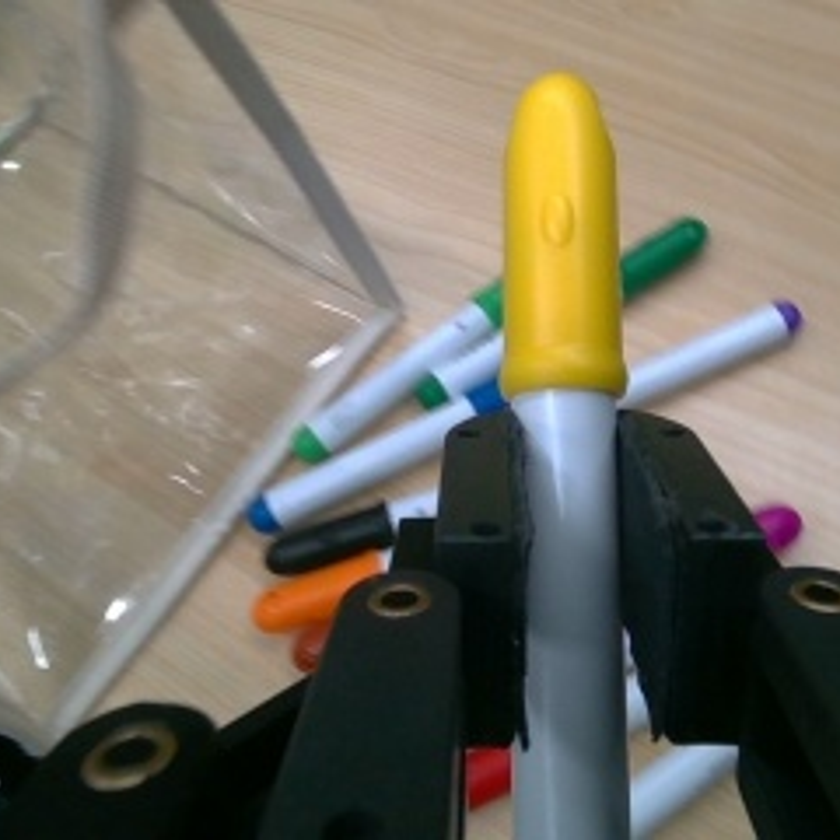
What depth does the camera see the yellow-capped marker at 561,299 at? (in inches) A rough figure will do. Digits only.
5
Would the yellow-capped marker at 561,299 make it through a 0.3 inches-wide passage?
No
